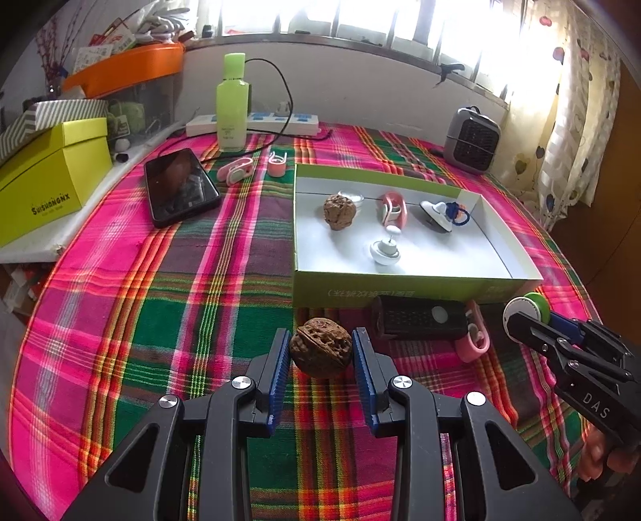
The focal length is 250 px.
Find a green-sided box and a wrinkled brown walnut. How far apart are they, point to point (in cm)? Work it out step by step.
Green-sided box: at (401, 286), depth: about 15.1 cm
Wrinkled brown walnut: at (321, 347), depth: about 10.3 cm
Offset across the image: about 5.6 cm
Depth offset = 15.1 - 10.3 = 4.8 cm
Straight-line distance = sqrt(offset across the image^2 + depth offset^2) = sqrt(5.6^2 + 4.8^2) = 7.4 cm
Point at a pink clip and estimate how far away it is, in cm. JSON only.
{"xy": [475, 341], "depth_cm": 14.6}
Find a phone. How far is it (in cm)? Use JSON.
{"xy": [178, 186], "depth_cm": 22.8}
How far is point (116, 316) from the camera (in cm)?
13.4
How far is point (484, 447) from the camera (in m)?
0.042
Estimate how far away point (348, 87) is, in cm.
48.4
